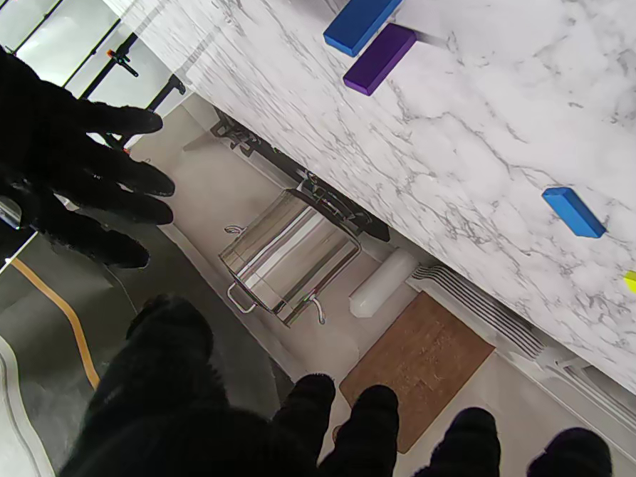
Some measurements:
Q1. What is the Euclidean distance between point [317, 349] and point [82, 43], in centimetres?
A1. 454.8 centimetres

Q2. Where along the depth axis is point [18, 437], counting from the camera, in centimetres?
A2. 87.4 centimetres

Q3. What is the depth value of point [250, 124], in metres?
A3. 0.892 metres

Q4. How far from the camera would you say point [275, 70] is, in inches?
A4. 17.7 inches

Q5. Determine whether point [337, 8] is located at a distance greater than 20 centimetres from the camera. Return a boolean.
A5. True

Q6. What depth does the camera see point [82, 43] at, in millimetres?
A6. 4030 millimetres

